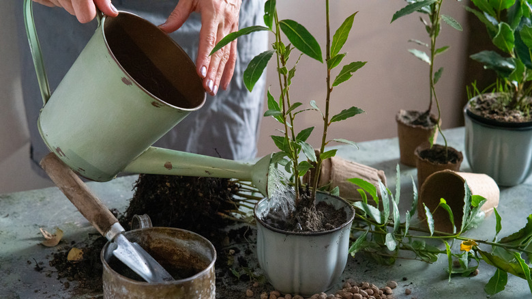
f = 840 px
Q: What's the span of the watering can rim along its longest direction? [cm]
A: about 17.6 cm
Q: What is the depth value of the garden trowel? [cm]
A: about 109.2 cm
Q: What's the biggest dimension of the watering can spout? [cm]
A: about 19.6 cm
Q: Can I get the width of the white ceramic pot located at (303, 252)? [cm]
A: about 14.2 cm
